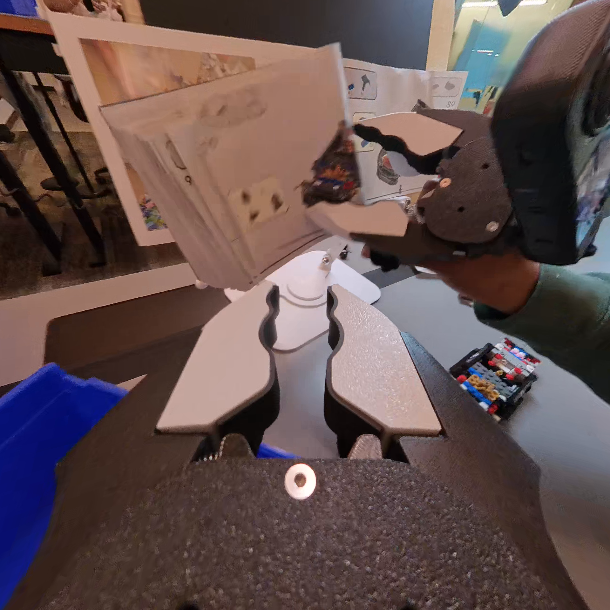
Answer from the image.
Would you say the spot at (x=17, y=261) or the instruction booklet at pixel (x=251, y=185) is farther from the camera? -> My answer is the spot at (x=17, y=261).
From the spot at (x=588, y=601), how far is the instruction booklet at pixel (x=251, y=185)? -> My estimate is 41.3 cm.
Measure the straight-line distance from the spot at (x=430, y=119) to the spot at (x=17, y=261). -> I'd say 208.6 cm.
What margin of depth does the spot at (x=79, y=272) have over the spot at (x=154, y=103)? -> Something like 124.8 cm.
Quick one: depth of the spot at (x=481, y=301)? -> Depth: 20.7 cm.
